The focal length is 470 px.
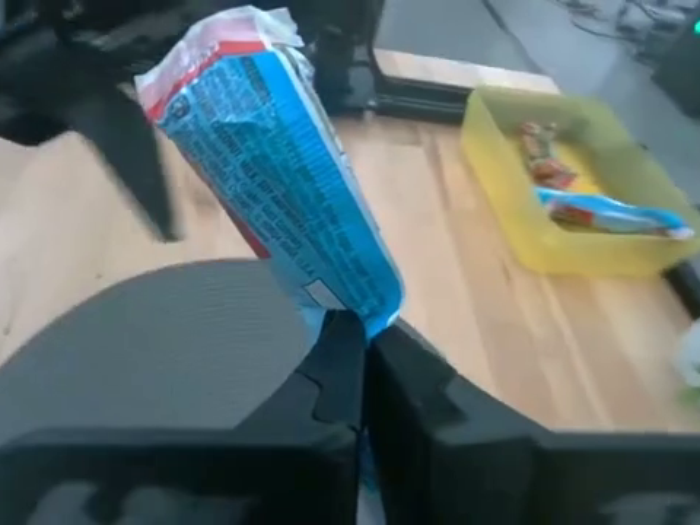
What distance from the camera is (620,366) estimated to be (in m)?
0.436

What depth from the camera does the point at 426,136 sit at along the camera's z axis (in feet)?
2.006

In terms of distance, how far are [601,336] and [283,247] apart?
0.438 m

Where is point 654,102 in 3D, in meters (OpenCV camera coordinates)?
(1.831, -0.966, 2.970)

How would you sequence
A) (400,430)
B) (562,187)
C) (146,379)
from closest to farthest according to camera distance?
(400,430), (146,379), (562,187)

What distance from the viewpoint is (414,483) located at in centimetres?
6.7

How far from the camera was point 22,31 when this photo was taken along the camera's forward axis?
16.1 cm

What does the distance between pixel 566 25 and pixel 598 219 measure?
3671mm

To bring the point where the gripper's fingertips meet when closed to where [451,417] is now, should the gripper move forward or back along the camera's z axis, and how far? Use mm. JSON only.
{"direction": "back", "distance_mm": 48}

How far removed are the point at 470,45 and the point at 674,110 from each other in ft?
4.171

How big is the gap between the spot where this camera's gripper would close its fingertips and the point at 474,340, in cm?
33.0

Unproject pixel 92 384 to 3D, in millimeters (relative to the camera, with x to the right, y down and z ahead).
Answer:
(-177, 84, 313)

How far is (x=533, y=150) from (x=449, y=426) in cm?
61.7

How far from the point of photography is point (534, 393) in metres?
0.397

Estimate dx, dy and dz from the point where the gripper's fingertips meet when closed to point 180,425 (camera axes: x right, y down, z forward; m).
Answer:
(-0.117, 0.091, 0.201)

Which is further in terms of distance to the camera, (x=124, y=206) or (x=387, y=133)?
(x=387, y=133)

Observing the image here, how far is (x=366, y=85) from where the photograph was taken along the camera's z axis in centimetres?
60.2

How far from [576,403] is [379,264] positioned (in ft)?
1.197

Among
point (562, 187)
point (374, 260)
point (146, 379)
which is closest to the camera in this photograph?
point (374, 260)

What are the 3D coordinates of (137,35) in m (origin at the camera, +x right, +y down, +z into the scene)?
(-0.082, -0.087, 0.175)

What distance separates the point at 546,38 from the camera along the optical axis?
3.287m

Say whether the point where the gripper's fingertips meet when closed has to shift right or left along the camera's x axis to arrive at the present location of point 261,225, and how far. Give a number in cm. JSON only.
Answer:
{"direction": "left", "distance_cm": 2.1}

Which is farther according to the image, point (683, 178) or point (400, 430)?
point (683, 178)

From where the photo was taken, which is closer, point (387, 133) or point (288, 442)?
point (288, 442)

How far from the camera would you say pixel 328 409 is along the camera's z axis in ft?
0.206

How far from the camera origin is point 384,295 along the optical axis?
105 mm

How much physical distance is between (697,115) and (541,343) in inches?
129.50
